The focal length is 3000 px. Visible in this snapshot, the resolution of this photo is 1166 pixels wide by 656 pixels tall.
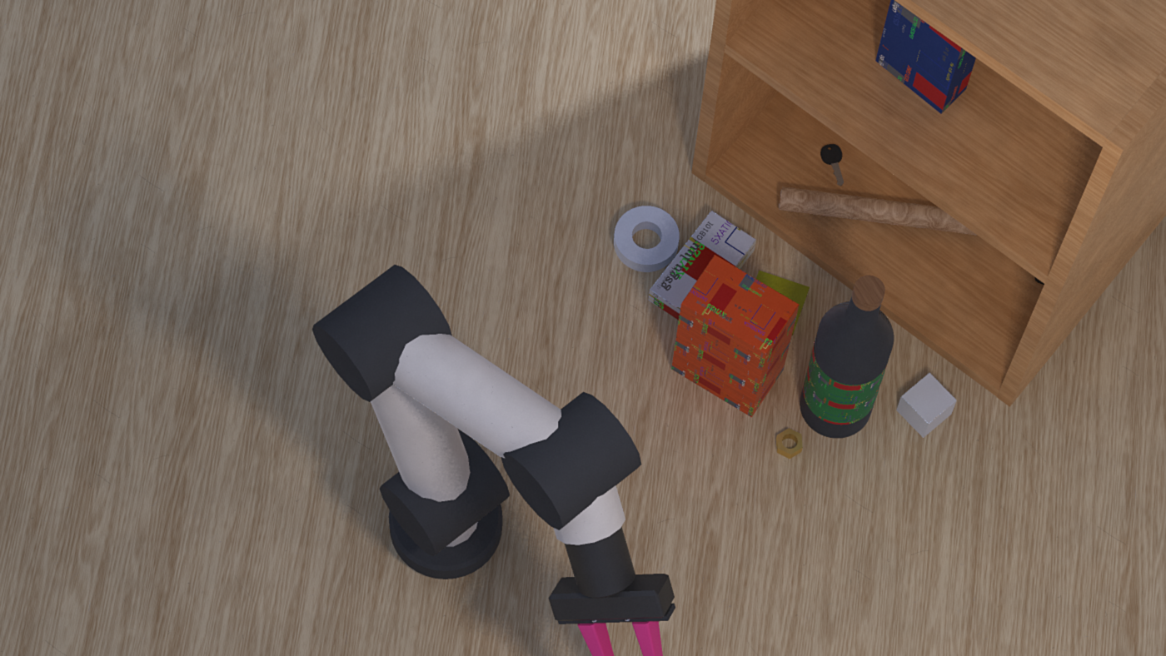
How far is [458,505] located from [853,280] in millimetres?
524

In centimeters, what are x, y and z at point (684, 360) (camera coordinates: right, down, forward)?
(10.5, 3.3, 310.3)

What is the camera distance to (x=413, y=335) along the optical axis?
273.3 centimetres

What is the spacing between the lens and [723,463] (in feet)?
10.191

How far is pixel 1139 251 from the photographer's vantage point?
3.214m

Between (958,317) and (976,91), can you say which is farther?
(958,317)

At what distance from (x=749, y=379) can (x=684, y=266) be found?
0.177m

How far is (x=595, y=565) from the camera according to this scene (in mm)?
2775

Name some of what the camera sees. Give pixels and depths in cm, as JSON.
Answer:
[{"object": "nut", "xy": [792, 436], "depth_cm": 311.2}, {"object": "cube", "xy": [926, 405], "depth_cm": 309.4}]

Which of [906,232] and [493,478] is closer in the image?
[493,478]

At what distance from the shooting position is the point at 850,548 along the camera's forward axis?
307.4 centimetres

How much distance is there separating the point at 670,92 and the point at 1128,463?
2.088ft

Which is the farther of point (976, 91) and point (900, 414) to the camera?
point (900, 414)

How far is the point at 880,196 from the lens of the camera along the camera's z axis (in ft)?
10.536

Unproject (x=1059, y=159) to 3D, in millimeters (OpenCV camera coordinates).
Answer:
(462, -164, 2905)

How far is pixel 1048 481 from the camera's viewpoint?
3109mm

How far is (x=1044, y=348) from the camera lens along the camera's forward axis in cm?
306.3

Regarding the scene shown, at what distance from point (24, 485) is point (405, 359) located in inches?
21.69
